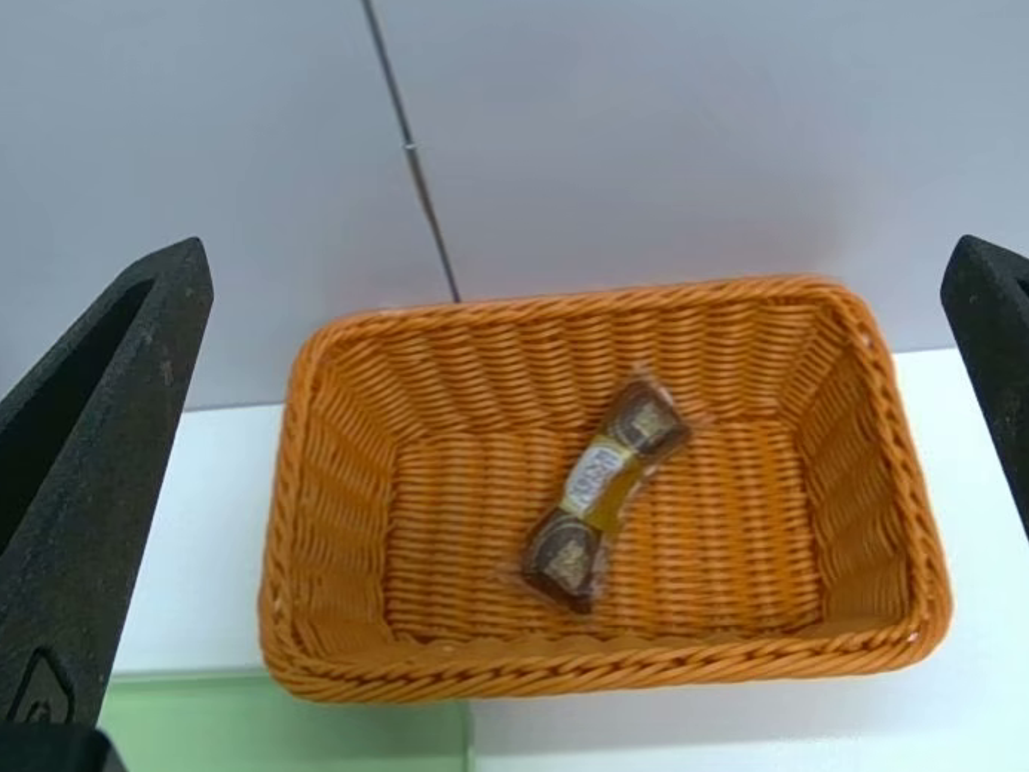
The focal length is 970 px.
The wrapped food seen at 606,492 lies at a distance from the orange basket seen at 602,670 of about 10.2 cm.
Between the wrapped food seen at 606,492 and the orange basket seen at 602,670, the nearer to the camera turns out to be the orange basket.
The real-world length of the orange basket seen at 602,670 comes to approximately 29.7 cm.
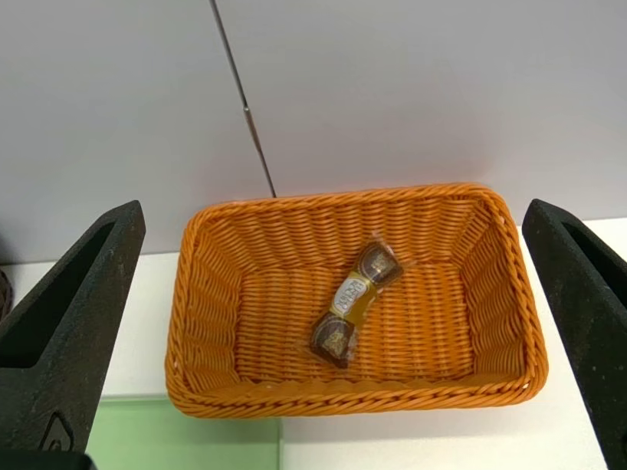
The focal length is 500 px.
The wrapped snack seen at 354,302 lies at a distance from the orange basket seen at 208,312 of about 13.5 cm.
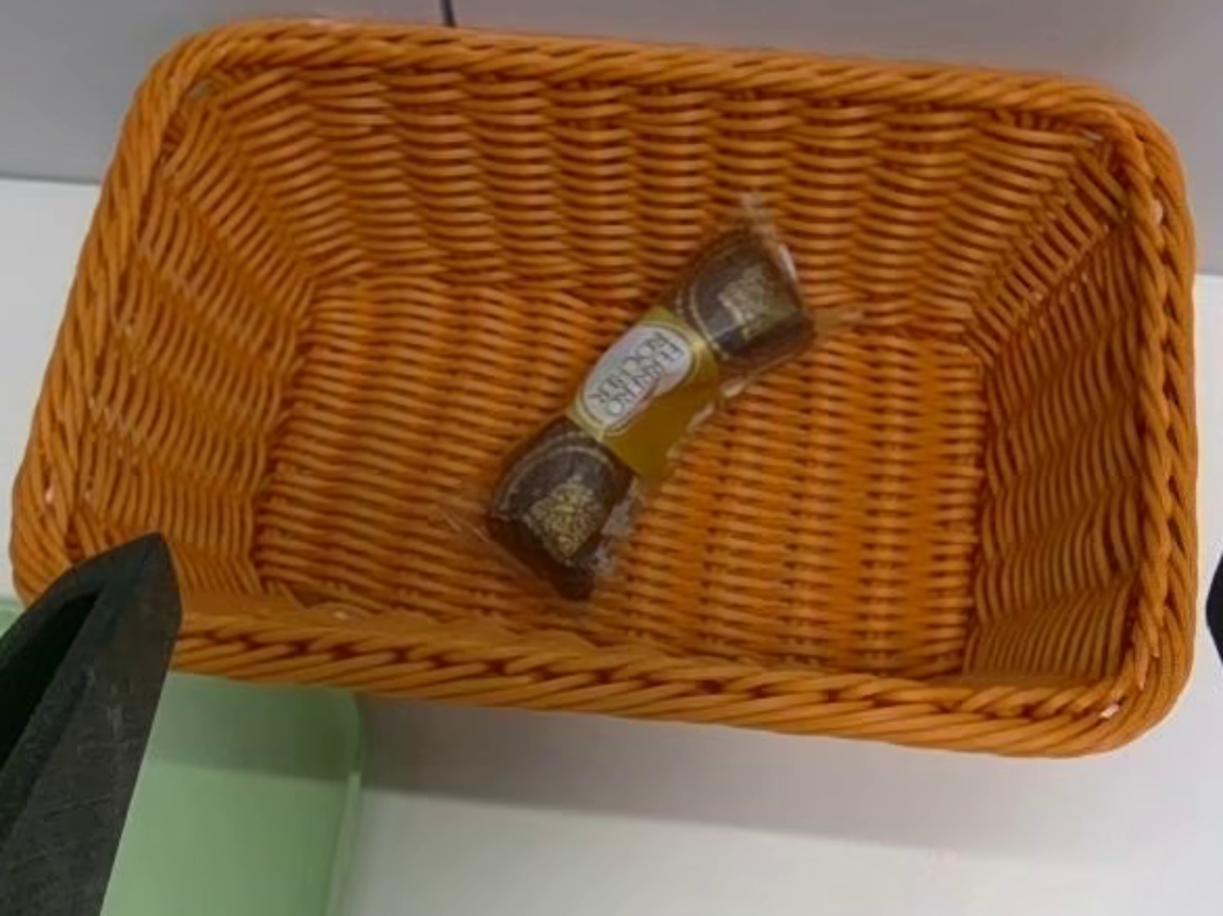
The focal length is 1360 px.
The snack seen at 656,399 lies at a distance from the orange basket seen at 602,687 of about 10.6 cm.
